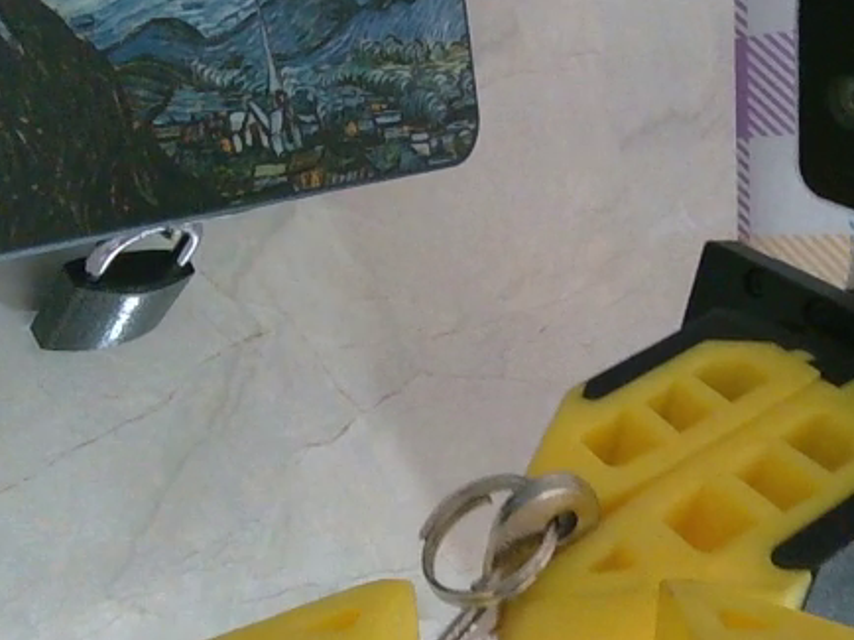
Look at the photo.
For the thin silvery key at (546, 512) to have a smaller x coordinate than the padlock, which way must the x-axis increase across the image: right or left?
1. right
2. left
2
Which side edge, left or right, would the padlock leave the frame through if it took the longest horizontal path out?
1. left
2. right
2
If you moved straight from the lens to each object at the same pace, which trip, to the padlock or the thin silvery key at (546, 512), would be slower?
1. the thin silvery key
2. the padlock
2
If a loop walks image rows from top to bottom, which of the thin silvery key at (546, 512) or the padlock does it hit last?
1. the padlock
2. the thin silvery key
2
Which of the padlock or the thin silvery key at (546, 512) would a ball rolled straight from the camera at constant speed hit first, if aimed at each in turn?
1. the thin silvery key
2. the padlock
1
